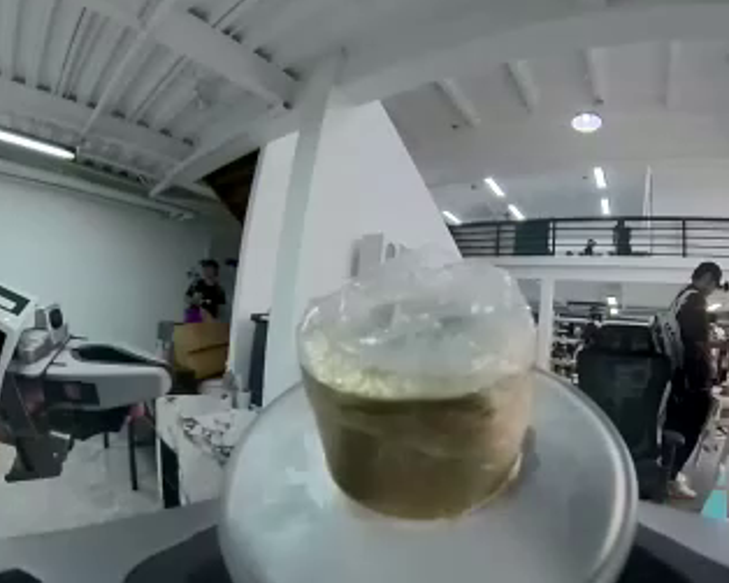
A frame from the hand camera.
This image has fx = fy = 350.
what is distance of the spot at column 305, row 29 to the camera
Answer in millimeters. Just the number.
1871

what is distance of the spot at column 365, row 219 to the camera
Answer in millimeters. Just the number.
3684

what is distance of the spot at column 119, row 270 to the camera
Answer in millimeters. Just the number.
4294

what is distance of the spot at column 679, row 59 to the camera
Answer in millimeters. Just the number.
3834

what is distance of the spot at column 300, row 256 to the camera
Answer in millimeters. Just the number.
1897

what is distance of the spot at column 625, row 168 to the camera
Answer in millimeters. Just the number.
6198

